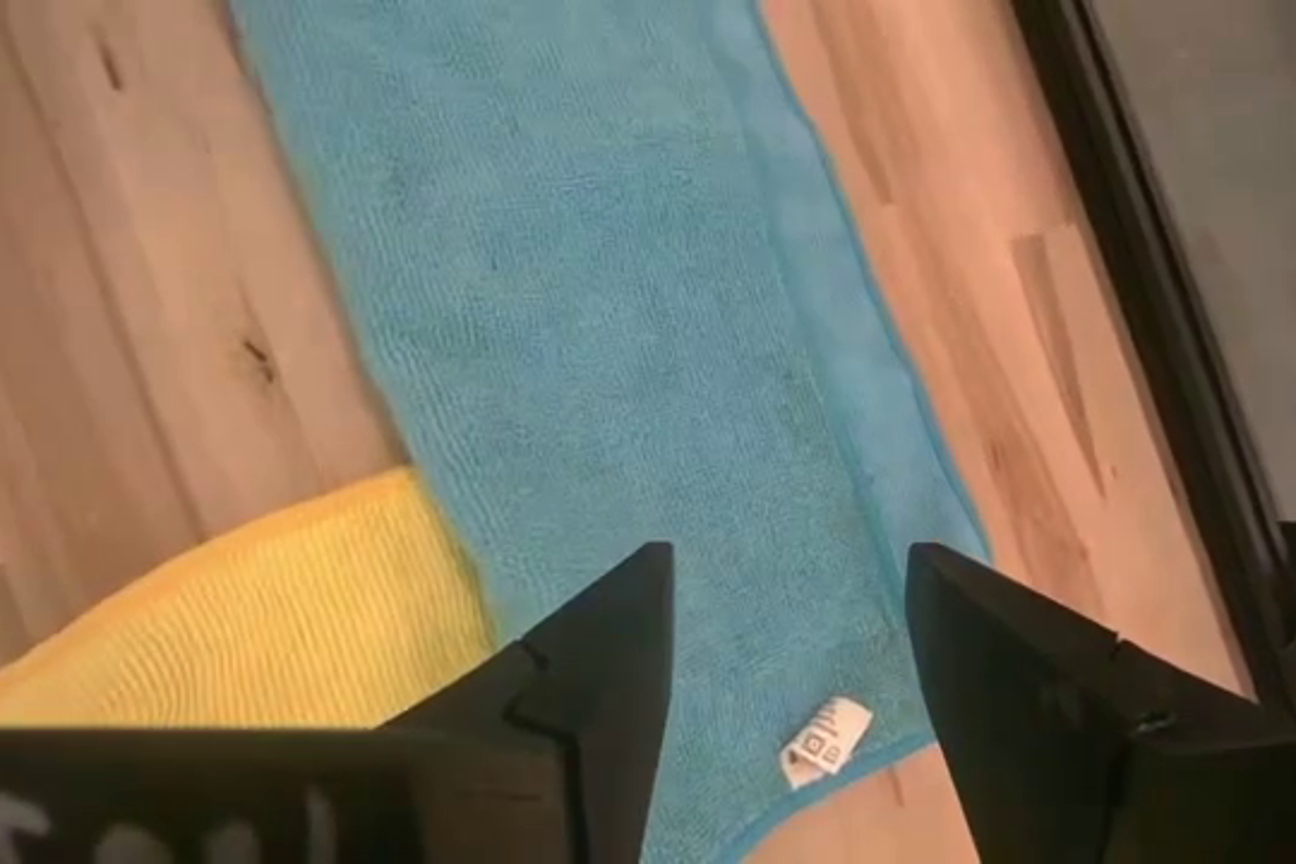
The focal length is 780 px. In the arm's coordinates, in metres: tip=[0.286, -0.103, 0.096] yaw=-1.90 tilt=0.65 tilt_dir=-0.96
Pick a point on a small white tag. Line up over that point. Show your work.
Small white tag: pixel (814, 757)
Going straight down, the gripper lands at: (589, 558)
Gap right in the picture: about 0.068 m
Gap up in the picture: about -0.058 m
Picture right, in the arm's axes = (cos(yaw), sin(yaw)) = (cos(-1.90), sin(-1.90)) = (-0.323, -0.946)
Picture up, in the arm's axes = (-sin(yaw), cos(yaw)) = (0.946, -0.323)
Move = gap right * picture right + gap up * picture up = 0.068 * (-0.323, -0.946) + (-0.058) * (0.946, -0.323) = (-0.077, -0.046) m
Target = tip + move = (0.286, -0.103) + (-0.077, -0.046) = (0.209, -0.149) m
Distance to move = sqrt((-0.077)^2 + (-0.046)^2) = 0.090 m
Lined up to begin with (within 0.02 m)? 0.090 >= 0.02, so no
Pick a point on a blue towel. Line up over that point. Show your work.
Blue towel: pixel (637, 361)
Going straight down, the gripper lands at: (589, 558)
Gap right in the picture: about 0.012 m
Gap up in the picture: about 0.056 m
Picture right, in the arm's axes = (cos(yaw), sin(yaw)) = (cos(-1.90), sin(-1.90)) = (-0.323, -0.946)
Picture up, in the arm's axes = (-sin(yaw), cos(yaw)) = (0.946, -0.323)
Move = gap right * picture right + gap up * picture up = 0.012 * (-0.323, -0.946) + 0.056 * (0.946, -0.323) = (0.049, -0.029) m
Target = tip + move = (0.286, -0.103) + (0.049, -0.029) = (0.335, -0.132) m
Distance to move = sqrt(0.049^2 + (-0.029)^2) = 0.057 m
Lined up to begin with (within 0.02 m)? 0.057 >= 0.02, so no
